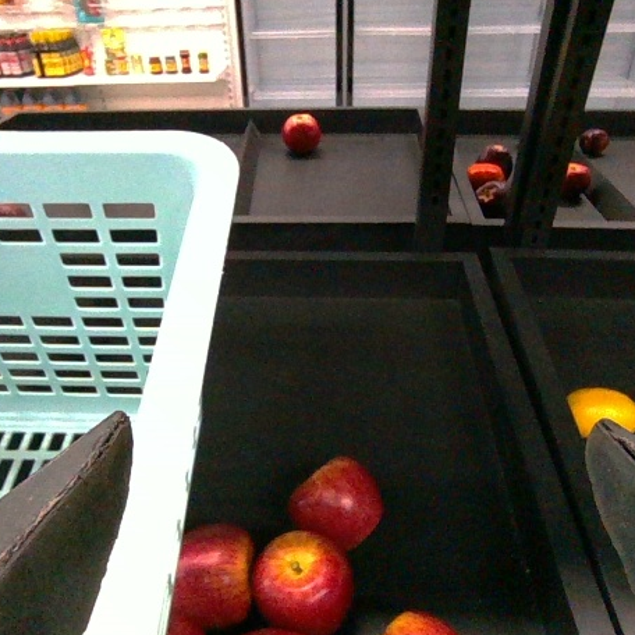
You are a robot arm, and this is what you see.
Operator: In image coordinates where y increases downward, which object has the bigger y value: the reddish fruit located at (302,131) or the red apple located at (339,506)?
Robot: the red apple
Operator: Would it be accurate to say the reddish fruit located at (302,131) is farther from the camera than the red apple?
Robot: yes
